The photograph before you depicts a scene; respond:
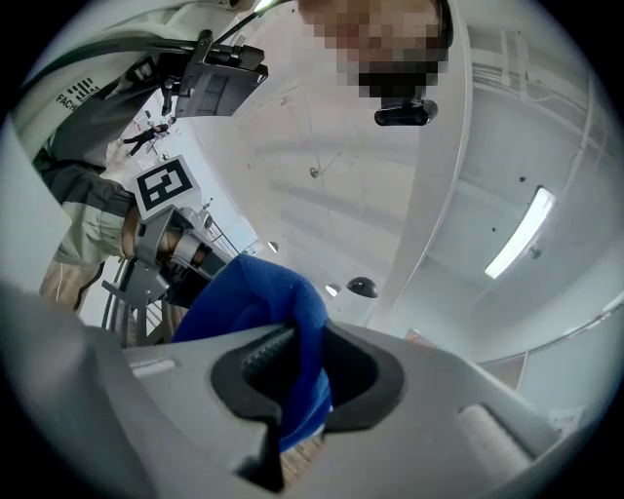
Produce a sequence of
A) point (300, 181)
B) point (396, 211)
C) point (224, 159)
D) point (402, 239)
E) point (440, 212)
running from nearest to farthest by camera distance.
1. point (440, 212)
2. point (402, 239)
3. point (396, 211)
4. point (300, 181)
5. point (224, 159)

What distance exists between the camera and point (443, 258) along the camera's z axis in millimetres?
2286

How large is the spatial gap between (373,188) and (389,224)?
711mm

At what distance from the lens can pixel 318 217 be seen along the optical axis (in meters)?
3.661

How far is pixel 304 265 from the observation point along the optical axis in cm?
521.1

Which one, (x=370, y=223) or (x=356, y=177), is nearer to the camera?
(x=356, y=177)

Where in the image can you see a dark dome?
[361, 287]

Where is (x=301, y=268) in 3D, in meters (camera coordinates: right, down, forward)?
(-0.393, 0.712, 5.386)

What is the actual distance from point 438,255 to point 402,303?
117.1 centimetres

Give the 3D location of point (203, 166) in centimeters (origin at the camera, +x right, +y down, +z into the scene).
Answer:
(-358.6, -273.7, 381.2)

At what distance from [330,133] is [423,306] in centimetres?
356.8

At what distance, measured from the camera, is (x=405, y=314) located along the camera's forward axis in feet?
7.903

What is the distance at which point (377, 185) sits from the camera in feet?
7.221

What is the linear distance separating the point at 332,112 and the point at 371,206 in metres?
1.713

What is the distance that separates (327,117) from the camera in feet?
6.334

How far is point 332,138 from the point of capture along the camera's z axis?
2.135 metres

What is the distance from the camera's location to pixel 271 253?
19.857 ft

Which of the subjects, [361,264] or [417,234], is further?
[361,264]
